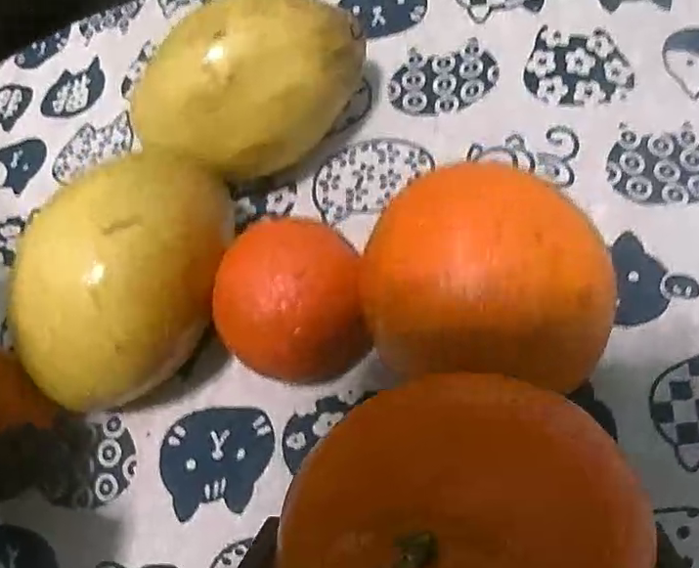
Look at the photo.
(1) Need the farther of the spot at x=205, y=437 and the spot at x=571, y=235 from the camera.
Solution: For the spot at x=205, y=437 versus the spot at x=571, y=235, the deeper object is the spot at x=205, y=437.
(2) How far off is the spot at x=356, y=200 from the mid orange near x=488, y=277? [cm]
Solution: The distance of the mid orange near x=488, y=277 from the spot at x=356, y=200 is about 8.9 cm.
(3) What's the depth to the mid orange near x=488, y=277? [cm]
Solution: Relative to the camera, the mid orange near x=488, y=277 sits at a depth of 12.5 cm.
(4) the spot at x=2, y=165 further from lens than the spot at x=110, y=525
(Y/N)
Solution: Y
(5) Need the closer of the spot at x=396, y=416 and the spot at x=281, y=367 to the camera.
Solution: Between the spot at x=396, y=416 and the spot at x=281, y=367, the lens is nearest to the spot at x=396, y=416.
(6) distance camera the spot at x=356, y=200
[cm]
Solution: The depth at the spot at x=356, y=200 is 20.5 cm.
